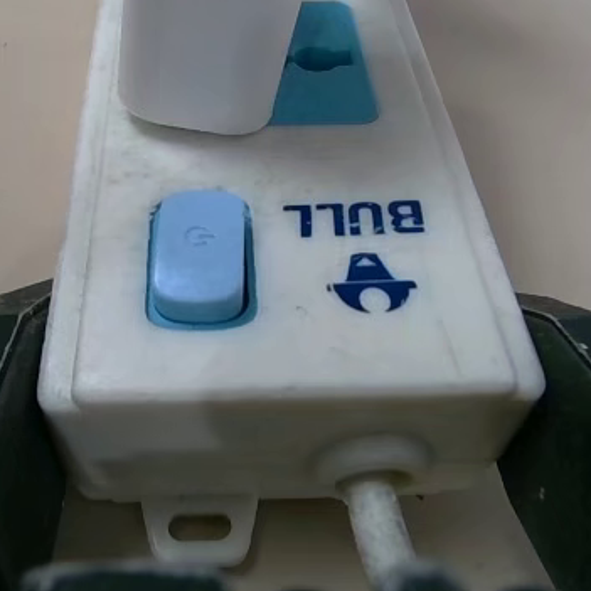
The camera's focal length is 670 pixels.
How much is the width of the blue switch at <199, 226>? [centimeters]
Approx. 1.1 cm

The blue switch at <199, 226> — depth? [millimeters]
Approx. 77 mm

